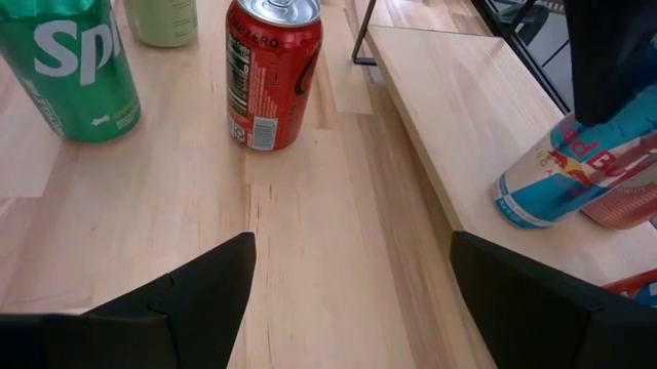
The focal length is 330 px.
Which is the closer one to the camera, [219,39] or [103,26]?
[103,26]

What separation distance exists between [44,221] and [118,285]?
69mm

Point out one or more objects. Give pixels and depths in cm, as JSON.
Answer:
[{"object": "shelf", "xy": [463, 113], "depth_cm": 31.7}]

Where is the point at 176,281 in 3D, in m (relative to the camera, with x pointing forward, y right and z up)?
(0.071, -0.032, -0.020)

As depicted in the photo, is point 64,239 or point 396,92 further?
point 396,92

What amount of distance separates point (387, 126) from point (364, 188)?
87mm

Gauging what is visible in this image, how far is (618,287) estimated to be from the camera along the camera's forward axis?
6.97 inches

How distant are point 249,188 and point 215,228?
44mm

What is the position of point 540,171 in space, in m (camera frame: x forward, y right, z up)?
(0.219, 0.141, 0.010)

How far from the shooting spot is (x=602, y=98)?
172 millimetres

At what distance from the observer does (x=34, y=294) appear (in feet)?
0.648

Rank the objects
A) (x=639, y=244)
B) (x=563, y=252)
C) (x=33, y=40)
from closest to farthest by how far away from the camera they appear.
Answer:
(x=33, y=40) → (x=563, y=252) → (x=639, y=244)

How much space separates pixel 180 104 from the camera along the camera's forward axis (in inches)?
11.93

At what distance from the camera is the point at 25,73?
0.200m

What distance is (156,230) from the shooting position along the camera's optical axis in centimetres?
23.6

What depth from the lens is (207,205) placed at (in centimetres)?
25.5

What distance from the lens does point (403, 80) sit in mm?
323

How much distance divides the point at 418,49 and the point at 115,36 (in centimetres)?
28.3
